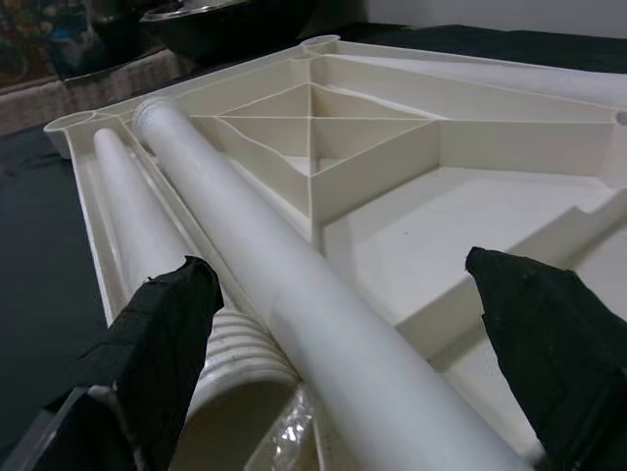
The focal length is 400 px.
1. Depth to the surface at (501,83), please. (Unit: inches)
Roughly 11.3 inches.
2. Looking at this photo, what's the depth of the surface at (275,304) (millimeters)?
Roughly 138 millimeters.
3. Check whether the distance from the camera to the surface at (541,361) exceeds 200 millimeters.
No.
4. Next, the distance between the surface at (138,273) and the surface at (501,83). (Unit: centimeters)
Roughly 27.3 centimeters.
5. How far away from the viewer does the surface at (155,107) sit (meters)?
Roughly 0.312 meters.
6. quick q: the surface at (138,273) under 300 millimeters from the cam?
Yes.
